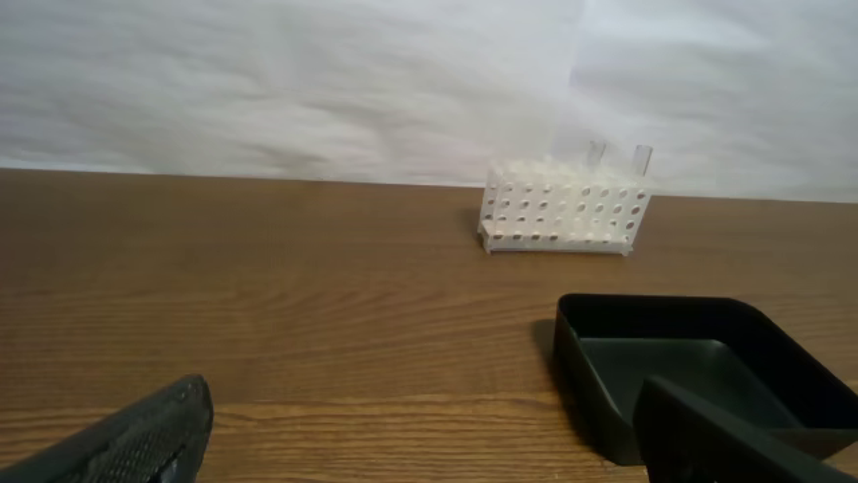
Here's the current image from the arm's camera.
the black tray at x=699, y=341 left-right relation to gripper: right
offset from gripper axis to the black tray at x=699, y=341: 23.5 centimetres to the right; 17.8 centimetres down
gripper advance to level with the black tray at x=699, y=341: 25.2 centimetres
